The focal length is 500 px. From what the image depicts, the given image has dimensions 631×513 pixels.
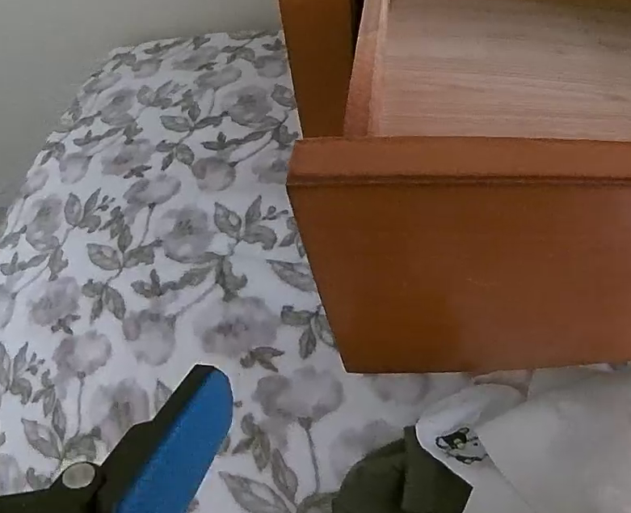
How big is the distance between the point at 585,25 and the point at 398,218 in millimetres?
304

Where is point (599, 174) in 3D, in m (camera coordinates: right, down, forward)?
(0.080, -0.023, 0.123)

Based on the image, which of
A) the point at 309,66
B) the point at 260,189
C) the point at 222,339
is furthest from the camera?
the point at 260,189

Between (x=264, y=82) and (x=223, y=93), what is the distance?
0.055m

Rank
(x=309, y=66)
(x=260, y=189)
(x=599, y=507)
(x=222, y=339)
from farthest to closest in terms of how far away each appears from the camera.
1. (x=260, y=189)
2. (x=222, y=339)
3. (x=309, y=66)
4. (x=599, y=507)

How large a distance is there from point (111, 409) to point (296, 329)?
0.560 feet

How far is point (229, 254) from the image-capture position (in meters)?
0.445

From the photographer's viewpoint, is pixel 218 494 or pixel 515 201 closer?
pixel 515 201

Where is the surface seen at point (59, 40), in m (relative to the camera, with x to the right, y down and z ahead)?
(-0.489, -0.370, 0.757)

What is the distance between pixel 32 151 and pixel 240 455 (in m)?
0.961

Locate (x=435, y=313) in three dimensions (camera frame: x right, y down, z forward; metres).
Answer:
(0.047, 0.023, 0.191)

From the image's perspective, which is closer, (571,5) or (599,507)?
(599,507)

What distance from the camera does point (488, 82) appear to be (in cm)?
28.9

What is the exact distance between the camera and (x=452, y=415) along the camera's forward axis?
311 millimetres

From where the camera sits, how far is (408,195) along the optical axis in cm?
13.9

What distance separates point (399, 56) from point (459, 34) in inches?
2.13

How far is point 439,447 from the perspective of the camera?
29.1 cm

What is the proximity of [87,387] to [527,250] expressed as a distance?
14.74 inches

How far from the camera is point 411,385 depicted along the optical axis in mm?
344

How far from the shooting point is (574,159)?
0.126m

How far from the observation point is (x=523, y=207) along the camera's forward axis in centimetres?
13.6

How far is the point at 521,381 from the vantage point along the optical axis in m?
0.313
